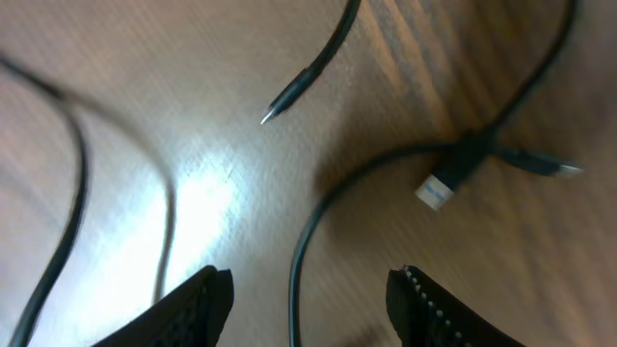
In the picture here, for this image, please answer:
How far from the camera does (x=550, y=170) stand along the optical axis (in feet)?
0.507

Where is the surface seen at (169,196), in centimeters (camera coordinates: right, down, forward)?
(-7.3, 1.2, 16.2)

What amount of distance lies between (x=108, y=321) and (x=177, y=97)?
0.132 m

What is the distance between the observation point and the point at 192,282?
7.9cm

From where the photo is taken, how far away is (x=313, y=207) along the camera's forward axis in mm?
161

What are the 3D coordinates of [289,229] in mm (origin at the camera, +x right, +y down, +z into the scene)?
(-11, 29, 163)

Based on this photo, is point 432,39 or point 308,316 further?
point 308,316

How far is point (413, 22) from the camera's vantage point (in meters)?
0.145

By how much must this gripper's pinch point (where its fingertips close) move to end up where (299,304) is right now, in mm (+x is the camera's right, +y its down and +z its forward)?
(-5, 37, 75)

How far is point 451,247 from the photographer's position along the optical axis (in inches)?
6.41

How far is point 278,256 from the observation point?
16.6 centimetres

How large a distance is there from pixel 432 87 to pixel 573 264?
0.120 m

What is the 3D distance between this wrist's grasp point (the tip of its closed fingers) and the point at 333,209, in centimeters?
6.8

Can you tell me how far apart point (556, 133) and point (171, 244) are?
0.669ft

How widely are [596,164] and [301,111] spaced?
149 mm

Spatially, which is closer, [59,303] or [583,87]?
[583,87]

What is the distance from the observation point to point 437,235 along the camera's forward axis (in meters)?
0.162

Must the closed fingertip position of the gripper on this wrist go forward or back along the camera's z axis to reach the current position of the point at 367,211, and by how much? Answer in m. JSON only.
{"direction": "forward", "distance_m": 0.065}

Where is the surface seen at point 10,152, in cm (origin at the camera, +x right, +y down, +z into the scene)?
(-15.5, -1.1, 16.0)

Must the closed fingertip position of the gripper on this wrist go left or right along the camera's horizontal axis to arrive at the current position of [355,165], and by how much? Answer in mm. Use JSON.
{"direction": "right", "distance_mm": 23}

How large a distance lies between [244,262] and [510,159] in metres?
0.145

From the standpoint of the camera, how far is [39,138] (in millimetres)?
158

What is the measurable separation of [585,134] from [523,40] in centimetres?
5.6

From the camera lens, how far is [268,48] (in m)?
0.149
